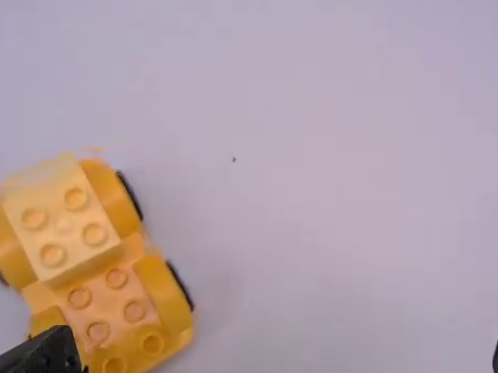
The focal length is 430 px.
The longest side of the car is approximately 94 millimetres.
